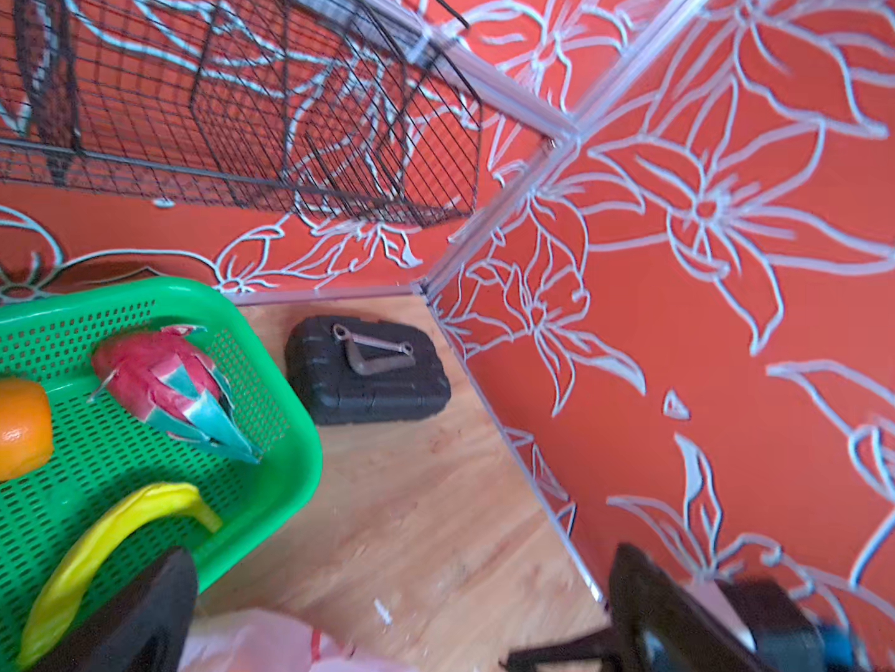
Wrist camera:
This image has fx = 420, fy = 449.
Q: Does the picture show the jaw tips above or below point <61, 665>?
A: In the picture, the jaw tips are above point <61, 665>.
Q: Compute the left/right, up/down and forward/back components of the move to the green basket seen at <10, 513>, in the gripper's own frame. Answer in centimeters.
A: In the end effector's own frame, reaching the green basket seen at <10, 513> takes a move of 31.7 centimeters to the left, 19.5 centimeters down and 18.6 centimeters forward.
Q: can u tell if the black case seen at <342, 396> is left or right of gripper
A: Relative to the gripper, the black case seen at <342, 396> is on the left.
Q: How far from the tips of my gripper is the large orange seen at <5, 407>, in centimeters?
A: The distance from the fingertips to the large orange seen at <5, 407> is 38.3 centimeters.
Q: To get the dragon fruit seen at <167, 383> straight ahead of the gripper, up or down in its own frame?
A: For pointing at the dragon fruit seen at <167, 383>, the required vertical shift in the end effector's frame is down.
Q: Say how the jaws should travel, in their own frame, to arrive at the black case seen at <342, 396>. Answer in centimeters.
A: The hand-frame displacement from the fingertips to the black case seen at <342, 396> is 6.7 centimeters to the left, 22.2 centimeters down and 37.5 centimeters forward.
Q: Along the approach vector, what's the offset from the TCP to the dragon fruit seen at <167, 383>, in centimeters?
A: For the fingertips to be even with the dragon fruit seen at <167, 383>, the arm must advance 27.1 centimeters.
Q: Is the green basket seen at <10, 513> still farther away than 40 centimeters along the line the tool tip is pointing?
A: no
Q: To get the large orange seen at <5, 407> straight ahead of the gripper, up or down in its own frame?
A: For pointing at the large orange seen at <5, 407>, the required vertical shift in gripper coordinates is down.
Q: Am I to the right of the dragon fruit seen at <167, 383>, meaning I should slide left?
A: yes
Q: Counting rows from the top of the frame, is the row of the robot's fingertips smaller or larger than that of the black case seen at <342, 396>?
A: The row number is larger for the robot's fingertips.
